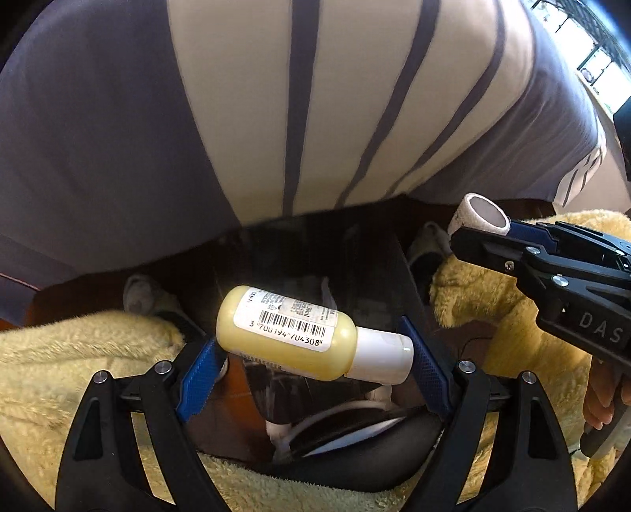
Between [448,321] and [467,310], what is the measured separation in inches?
1.79

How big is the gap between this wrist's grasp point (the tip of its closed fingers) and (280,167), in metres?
0.093

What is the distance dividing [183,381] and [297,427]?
35.1cm

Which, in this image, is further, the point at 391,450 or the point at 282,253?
the point at 282,253

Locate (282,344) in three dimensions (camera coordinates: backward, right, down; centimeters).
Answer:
(-8.5, -1.2, 3.3)

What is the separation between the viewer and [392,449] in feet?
0.648

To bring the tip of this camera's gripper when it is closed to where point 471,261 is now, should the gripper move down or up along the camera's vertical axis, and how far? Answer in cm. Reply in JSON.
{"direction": "up", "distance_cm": 3.1}

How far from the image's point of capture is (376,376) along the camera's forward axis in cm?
8.7

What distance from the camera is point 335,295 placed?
0.433 meters

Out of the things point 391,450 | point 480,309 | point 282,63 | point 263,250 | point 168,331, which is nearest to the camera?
point 282,63

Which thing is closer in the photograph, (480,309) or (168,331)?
(168,331)

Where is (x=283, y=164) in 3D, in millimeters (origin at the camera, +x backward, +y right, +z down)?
(-143, -20, -56)

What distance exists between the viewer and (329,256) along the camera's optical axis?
0.443 meters

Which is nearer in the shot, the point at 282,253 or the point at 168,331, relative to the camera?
the point at 168,331

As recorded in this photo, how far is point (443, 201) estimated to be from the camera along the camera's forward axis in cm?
27.5

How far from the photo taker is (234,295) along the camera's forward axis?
0.092 meters

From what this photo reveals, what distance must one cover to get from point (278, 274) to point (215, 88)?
36.5cm

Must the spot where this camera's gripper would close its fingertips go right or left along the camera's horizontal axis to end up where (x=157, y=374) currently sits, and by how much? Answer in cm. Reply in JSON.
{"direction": "left", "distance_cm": 5.4}

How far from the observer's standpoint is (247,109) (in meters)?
0.093

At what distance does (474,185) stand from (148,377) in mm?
323

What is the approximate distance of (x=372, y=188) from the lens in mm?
213

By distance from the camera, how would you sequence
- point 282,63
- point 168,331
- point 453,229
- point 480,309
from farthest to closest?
point 480,309, point 168,331, point 453,229, point 282,63

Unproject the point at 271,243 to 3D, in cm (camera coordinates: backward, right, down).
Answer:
(-43.2, -7.9, -1.9)

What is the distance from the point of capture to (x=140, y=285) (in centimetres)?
33.6

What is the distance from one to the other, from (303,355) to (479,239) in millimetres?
97

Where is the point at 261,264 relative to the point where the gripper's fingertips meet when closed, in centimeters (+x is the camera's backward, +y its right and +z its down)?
(-29.4, -9.6, -1.7)

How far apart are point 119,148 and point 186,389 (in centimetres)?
11.1
